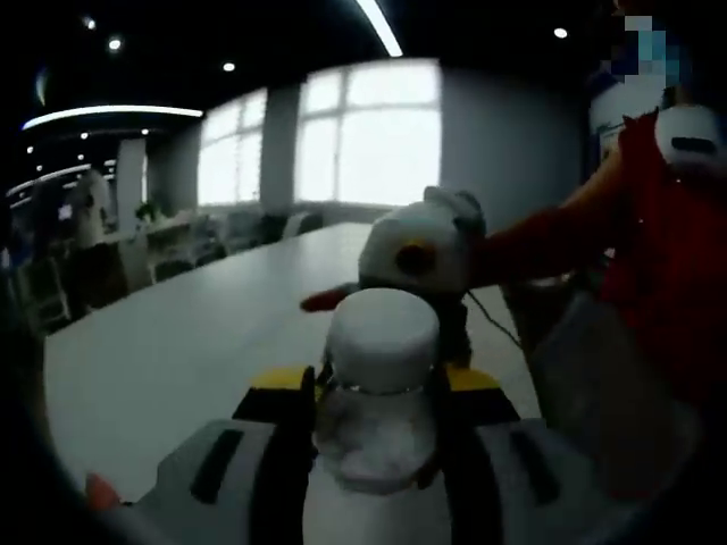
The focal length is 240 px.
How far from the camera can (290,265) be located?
0.974 m

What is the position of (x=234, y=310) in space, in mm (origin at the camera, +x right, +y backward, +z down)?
(-374, -567, 120)

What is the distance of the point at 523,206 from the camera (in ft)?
6.796

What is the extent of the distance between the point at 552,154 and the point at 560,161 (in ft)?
0.380

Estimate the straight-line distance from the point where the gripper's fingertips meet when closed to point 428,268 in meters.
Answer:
0.064

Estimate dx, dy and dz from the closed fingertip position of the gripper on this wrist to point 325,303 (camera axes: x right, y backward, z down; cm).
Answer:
(-3.8, -7.6, -1.9)

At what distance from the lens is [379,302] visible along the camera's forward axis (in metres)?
0.109

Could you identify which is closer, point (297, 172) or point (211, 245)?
point (211, 245)

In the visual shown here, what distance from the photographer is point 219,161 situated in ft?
10.475

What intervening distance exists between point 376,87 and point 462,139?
115.1 centimetres

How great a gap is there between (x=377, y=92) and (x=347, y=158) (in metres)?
0.882

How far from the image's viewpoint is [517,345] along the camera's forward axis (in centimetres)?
46.9

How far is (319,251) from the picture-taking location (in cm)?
120.6

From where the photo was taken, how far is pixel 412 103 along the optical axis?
7.046 feet

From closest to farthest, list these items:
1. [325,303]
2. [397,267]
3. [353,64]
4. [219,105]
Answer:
[397,267]
[325,303]
[353,64]
[219,105]

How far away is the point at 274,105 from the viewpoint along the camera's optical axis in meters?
2.621

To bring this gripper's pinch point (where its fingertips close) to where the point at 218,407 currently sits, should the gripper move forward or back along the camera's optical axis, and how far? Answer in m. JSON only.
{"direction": "forward", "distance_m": 0.145}

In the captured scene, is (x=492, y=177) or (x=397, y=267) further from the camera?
(x=492, y=177)

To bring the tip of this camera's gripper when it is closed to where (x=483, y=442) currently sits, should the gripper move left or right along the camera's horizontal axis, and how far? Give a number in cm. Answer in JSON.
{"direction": "right", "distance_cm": 3.6}

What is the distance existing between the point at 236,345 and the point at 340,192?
2.513m

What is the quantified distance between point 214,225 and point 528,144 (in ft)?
11.697

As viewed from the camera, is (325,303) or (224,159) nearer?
(325,303)

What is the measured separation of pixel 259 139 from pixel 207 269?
9.466 feet

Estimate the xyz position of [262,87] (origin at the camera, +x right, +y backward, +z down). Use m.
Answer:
(-1.645, -2.588, -2.664)

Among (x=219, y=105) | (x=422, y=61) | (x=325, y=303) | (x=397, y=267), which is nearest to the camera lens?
(x=397, y=267)

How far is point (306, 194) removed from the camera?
2.871 meters

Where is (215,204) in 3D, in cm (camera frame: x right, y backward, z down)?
(-274.6, -345.1, -106.6)
